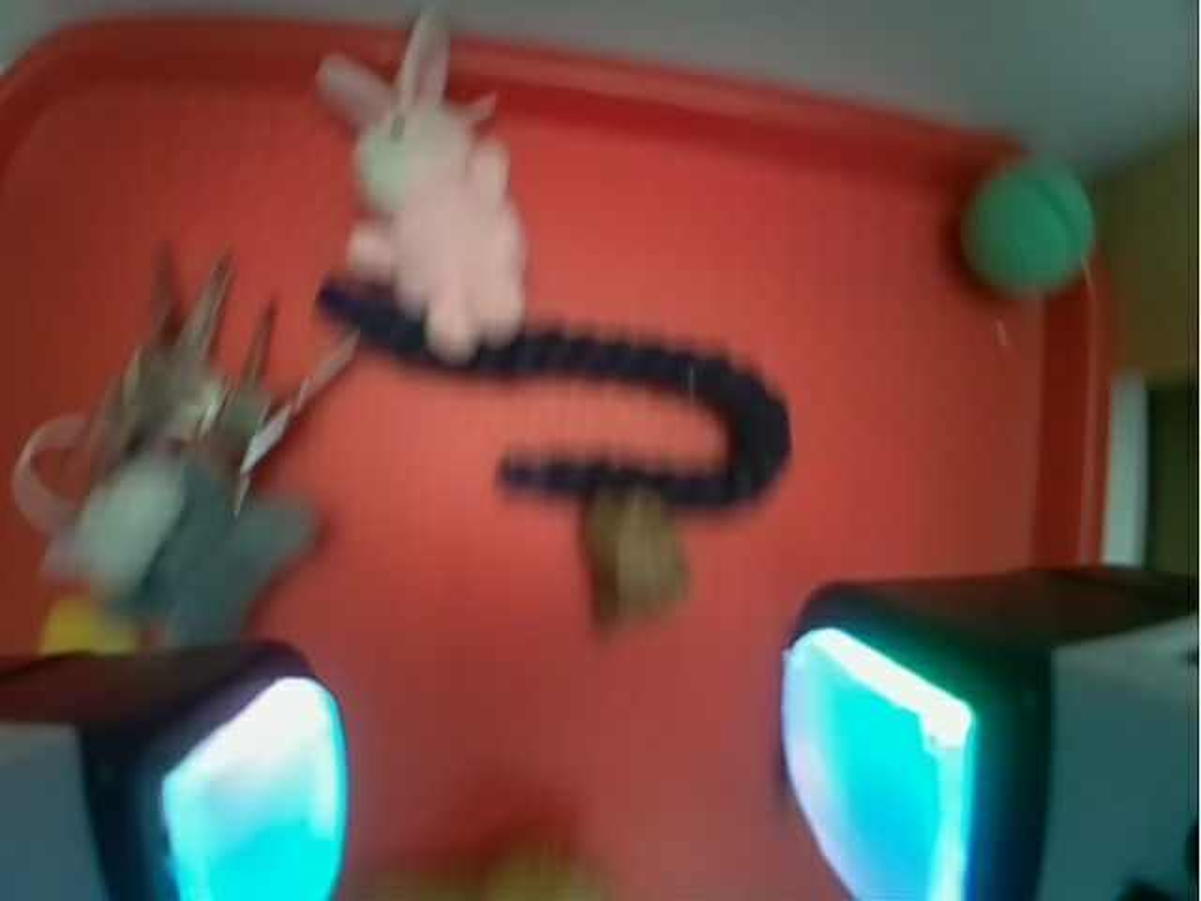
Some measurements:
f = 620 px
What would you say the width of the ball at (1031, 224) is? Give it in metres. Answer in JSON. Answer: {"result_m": 0.042}
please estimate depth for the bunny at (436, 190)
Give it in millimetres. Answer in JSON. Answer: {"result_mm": 169}
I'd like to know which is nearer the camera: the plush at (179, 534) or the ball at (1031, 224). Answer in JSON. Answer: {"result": "plush"}
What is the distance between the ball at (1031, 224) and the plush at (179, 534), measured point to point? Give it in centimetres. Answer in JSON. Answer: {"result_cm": 26.4}
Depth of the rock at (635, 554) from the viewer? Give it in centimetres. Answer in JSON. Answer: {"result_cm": 16.6}
